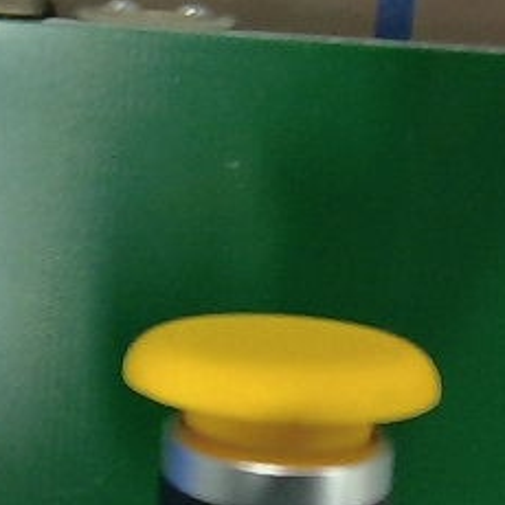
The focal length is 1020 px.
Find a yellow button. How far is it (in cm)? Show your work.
Pixel: (282, 389)
Edges: (132, 388), (440, 388)
Apparent span = 440 - 132 = 308 px
Physical span ~ 4.3 cm
Distance from the camera = focal length * physical span / apparent span = 1020 * 4.3 / 308 = 14.2 cm
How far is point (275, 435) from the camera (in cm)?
13.4
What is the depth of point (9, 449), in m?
0.200
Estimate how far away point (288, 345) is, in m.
0.143
